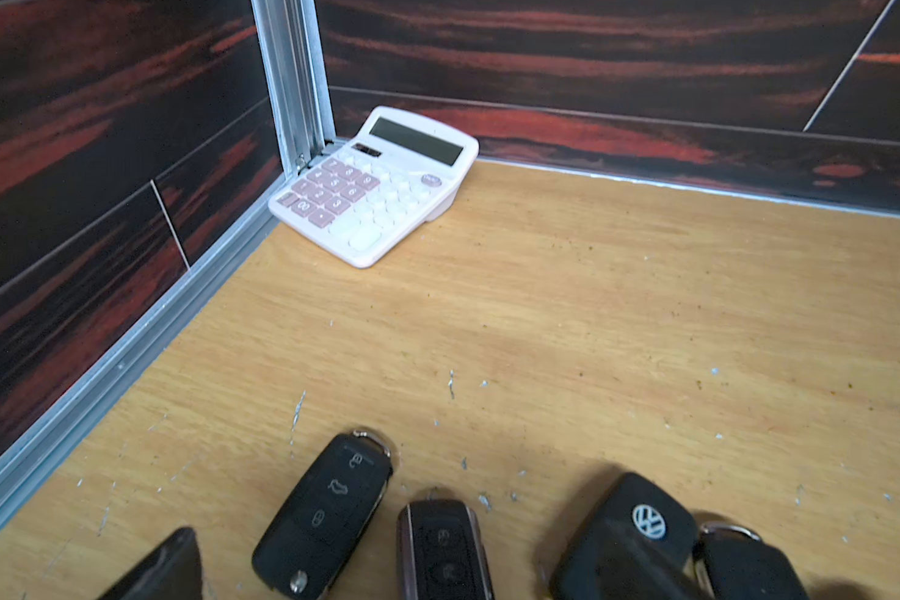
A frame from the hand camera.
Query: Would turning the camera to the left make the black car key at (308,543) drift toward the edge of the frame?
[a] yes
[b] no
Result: [b] no
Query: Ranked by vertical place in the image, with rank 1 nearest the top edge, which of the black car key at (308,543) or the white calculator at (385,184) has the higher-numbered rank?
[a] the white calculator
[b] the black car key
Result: [b] the black car key
